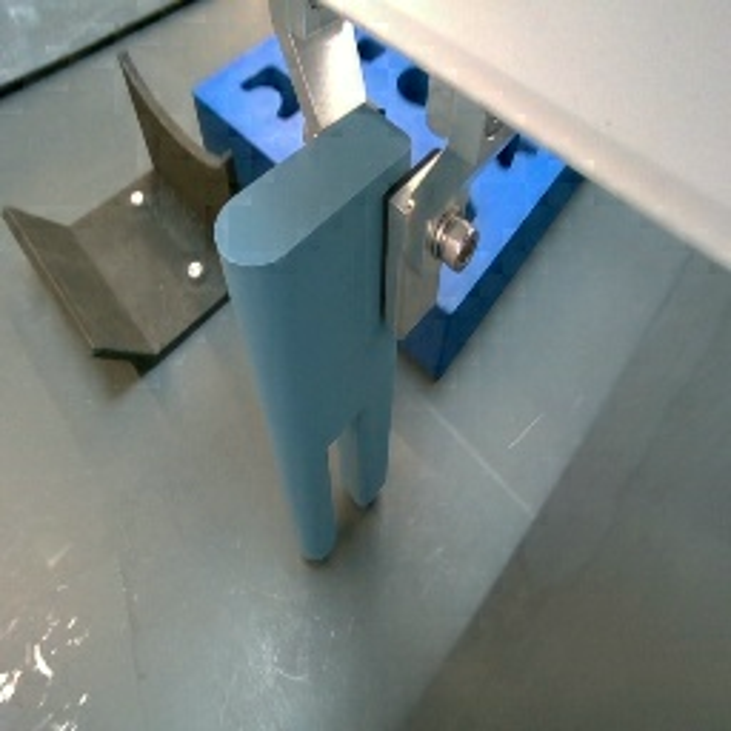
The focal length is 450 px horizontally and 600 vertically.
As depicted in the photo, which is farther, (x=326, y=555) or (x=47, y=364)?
(x=47, y=364)

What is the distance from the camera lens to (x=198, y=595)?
0.219 meters

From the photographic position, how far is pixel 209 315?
0.291 meters

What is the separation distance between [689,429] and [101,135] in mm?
442

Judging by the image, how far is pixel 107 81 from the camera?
40.9 cm

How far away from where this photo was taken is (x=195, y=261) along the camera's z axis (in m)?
0.304

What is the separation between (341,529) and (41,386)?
0.639 feet

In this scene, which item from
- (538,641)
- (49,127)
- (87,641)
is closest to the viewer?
(538,641)

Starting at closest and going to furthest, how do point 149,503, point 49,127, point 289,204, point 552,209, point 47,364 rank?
point 289,204, point 149,503, point 47,364, point 552,209, point 49,127

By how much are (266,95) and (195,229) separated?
0.287 feet

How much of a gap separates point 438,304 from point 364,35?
0.210 metres

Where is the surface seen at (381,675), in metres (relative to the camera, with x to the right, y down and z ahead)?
(0.011, 0.108, 0.205)

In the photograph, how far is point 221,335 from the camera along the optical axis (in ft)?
0.938

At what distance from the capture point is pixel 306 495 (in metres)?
0.179

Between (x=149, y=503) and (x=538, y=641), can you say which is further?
(x=149, y=503)

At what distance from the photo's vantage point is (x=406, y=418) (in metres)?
0.262

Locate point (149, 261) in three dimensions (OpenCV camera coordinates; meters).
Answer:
(-0.142, -0.053, 0.303)

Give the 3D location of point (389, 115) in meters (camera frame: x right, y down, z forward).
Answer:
(0.023, -0.129, 0.305)

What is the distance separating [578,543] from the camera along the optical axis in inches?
7.95

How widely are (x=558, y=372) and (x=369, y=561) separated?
0.147 metres

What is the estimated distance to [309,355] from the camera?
0.429ft

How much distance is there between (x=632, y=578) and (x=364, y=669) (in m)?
0.118

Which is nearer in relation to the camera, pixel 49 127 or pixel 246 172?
pixel 246 172
